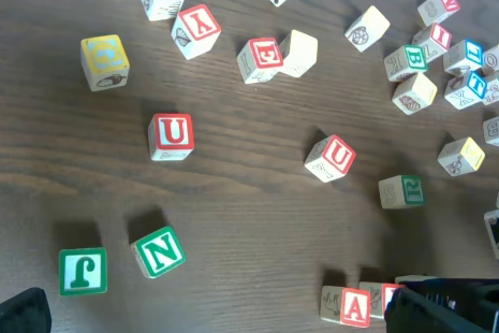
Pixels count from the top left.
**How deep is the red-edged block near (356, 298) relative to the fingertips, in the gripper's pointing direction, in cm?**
16 centimetres

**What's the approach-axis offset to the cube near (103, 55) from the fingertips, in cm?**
22 centimetres

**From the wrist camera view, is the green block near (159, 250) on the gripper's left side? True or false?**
true

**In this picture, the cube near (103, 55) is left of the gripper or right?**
left

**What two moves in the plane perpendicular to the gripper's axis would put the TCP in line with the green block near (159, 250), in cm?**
4 centimetres to the left; 8 centimetres down

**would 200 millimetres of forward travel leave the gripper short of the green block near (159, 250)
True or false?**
false

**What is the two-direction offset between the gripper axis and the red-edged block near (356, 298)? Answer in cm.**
12 centimetres to the right; 15 centimetres down

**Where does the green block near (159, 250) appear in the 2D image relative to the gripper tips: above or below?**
above

